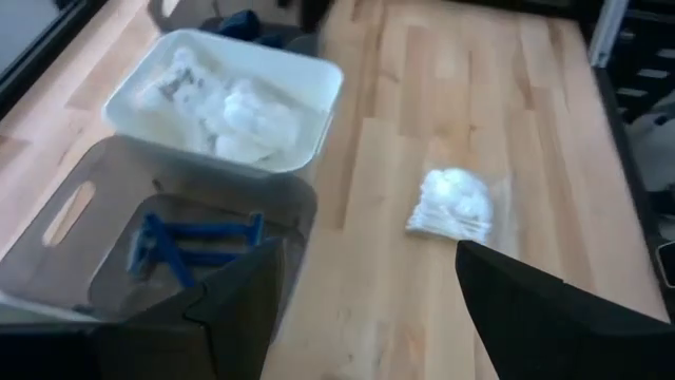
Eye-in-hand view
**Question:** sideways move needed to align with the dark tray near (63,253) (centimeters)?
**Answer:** 23.3 cm left

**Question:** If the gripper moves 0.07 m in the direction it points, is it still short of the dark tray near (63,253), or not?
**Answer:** yes

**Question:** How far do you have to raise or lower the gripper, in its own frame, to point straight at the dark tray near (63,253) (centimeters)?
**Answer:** 8.3 cm down

